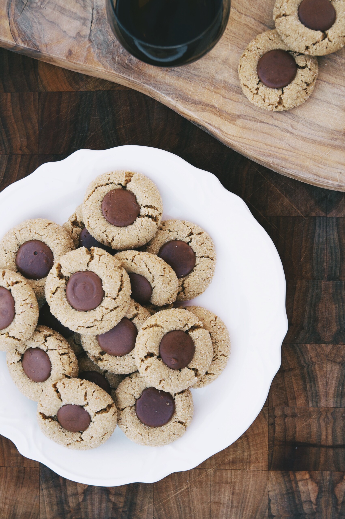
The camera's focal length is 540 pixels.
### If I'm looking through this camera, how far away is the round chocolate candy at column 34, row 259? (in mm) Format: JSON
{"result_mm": 388}

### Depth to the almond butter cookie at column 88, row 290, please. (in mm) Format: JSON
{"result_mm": 363}

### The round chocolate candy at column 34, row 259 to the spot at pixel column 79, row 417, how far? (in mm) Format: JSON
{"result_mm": 117}

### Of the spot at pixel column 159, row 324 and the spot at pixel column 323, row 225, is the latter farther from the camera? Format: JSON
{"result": true}

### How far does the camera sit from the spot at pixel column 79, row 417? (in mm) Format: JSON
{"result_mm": 380}

